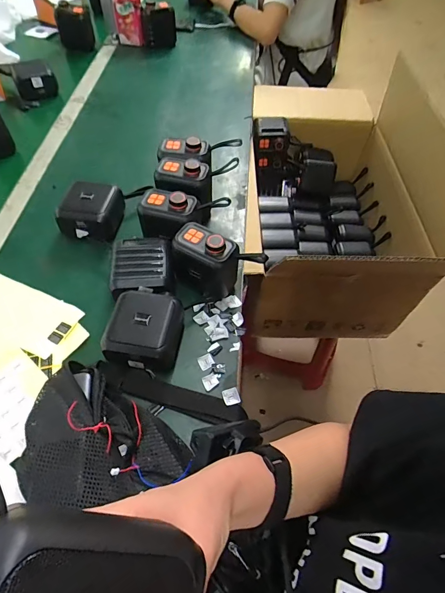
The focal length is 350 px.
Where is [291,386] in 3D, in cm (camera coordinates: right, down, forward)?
(24.0, 31.3, 122.6)

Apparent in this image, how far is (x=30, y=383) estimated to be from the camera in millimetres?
443

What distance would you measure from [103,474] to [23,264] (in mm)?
369

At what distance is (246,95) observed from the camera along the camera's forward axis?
33.81 inches

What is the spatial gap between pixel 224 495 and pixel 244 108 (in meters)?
0.833

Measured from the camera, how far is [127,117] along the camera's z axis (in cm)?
82.0

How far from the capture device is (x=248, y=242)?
686 millimetres

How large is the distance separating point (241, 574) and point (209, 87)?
93.7cm

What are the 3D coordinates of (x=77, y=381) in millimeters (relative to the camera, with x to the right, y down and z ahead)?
(-165, 97, 400)

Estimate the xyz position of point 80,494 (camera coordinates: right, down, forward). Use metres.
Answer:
(-0.137, 0.191, 0.339)

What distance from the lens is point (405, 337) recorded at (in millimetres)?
1298

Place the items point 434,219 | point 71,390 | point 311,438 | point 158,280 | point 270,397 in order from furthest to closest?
point 270,397 > point 434,219 > point 158,280 > point 71,390 > point 311,438

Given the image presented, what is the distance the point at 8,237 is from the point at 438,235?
76.0cm

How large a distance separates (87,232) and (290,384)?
2.956ft

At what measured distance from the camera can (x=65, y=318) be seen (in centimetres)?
49.7

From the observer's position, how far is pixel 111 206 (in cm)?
57.0

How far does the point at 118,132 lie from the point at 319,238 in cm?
53.4

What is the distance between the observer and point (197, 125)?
0.792 m

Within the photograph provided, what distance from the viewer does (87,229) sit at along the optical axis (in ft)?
1.839

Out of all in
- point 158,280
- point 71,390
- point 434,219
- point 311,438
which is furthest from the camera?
point 434,219

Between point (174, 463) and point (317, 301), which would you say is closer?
point (174, 463)

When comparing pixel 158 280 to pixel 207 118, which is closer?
pixel 158 280

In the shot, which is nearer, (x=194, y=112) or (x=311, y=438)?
(x=311, y=438)
